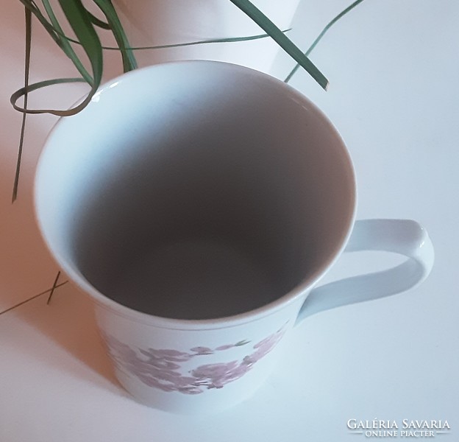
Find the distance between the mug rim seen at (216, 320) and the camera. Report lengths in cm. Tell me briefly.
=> The depth is 21.5cm.
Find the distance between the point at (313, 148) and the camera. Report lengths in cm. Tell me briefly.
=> The depth is 25.8cm.
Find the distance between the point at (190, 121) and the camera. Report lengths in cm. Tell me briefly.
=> The depth is 28.0cm.
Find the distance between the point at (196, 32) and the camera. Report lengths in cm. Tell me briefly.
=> The depth is 29.1cm.
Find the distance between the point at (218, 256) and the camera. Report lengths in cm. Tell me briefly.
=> The depth is 31.7cm.
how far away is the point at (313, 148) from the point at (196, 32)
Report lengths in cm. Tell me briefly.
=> Approximately 6.3cm.
